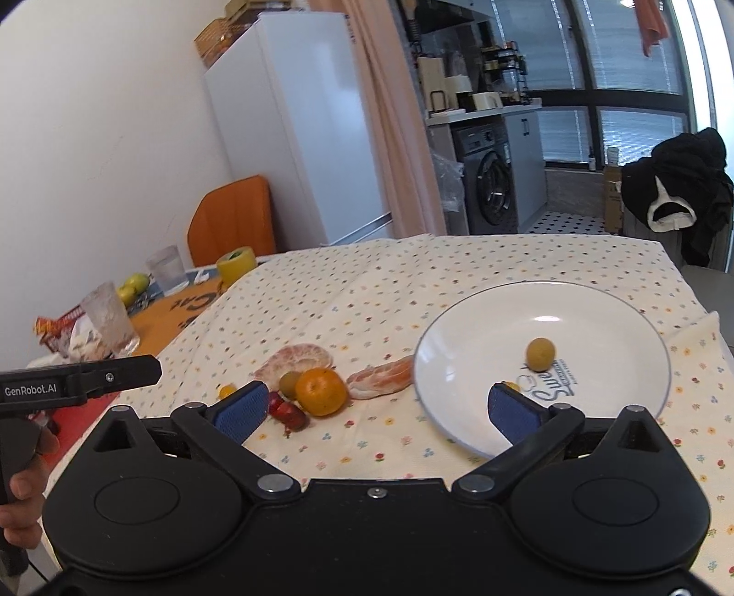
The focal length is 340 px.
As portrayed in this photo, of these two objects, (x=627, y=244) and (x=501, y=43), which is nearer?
(x=627, y=244)

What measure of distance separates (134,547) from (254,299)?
53.2cm

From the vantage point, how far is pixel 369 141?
1.170 m

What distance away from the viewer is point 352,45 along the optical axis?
1010 mm

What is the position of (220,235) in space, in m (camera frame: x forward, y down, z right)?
(1.249, -0.272, -0.629)

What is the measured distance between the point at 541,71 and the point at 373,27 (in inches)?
71.96

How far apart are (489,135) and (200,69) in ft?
5.025

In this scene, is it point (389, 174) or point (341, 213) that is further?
point (389, 174)

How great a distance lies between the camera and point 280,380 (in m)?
0.313

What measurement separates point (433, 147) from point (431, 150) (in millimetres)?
115

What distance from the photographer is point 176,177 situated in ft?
3.846

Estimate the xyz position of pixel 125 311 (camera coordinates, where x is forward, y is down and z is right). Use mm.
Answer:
(483, 15, -445)

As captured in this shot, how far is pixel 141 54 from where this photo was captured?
87.4cm

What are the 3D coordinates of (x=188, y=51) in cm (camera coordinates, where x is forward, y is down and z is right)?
(101.2, -109.8, -82.4)

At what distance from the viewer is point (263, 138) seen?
3.487 ft

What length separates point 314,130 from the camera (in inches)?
39.38

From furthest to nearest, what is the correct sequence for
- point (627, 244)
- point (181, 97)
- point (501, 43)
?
point (501, 43) → point (181, 97) → point (627, 244)

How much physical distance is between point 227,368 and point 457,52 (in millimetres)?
2810

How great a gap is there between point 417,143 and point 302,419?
1.228m

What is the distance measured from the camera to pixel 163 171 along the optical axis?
112.2 cm

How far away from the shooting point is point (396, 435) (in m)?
0.246

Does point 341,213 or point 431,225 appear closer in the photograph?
point 341,213

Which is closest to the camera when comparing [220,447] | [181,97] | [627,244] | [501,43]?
[220,447]
